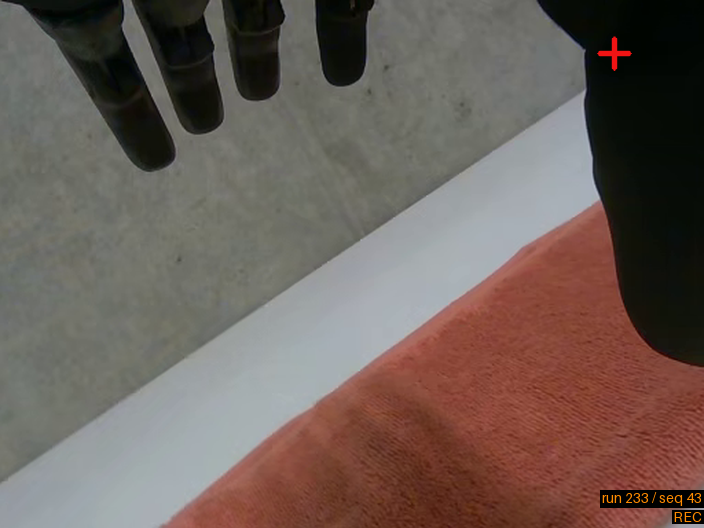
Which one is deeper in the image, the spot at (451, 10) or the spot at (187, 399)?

The spot at (451, 10)

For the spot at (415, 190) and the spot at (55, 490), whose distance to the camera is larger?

The spot at (415, 190)

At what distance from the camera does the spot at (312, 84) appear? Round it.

About 66 cm

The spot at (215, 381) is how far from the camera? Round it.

About 53 cm

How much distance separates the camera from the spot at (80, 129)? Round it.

About 58 cm

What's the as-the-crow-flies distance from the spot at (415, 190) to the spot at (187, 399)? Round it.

About 39 cm

